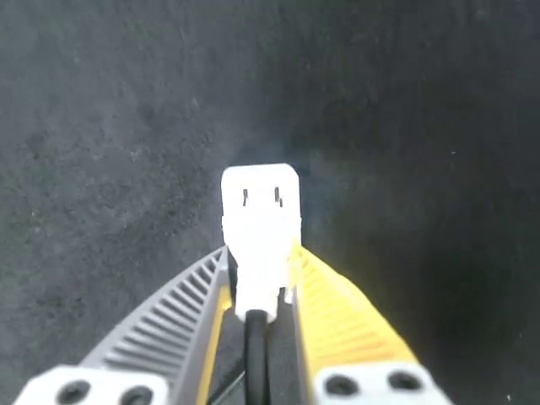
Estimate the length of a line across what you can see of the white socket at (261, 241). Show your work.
Real size ≈ 5.1 cm
Endpoints: (260, 165), (263, 311)
Size in pixels = √((263 − 260)² + (311 − 165)²) = 146 px
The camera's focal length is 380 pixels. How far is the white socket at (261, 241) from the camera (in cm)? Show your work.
Distance = focal length × real size / size in pixels = 380 × 5.1 / 146 = 13.3 cm
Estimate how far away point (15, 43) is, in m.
0.147
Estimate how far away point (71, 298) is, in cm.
17.9
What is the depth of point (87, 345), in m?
0.187
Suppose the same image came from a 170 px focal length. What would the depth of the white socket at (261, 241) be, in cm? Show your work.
Distance = focal length × real size / size in pixels = 170 × 5.1 / 146 = 5.9 cm
